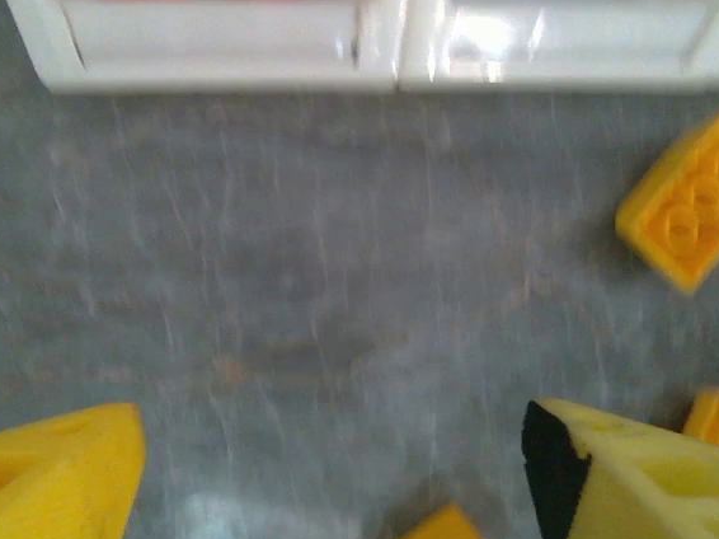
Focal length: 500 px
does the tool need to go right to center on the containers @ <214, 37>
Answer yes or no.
no

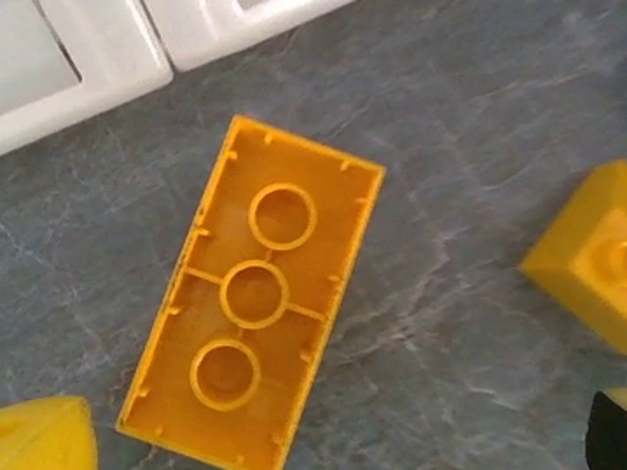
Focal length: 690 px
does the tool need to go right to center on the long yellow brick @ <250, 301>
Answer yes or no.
no

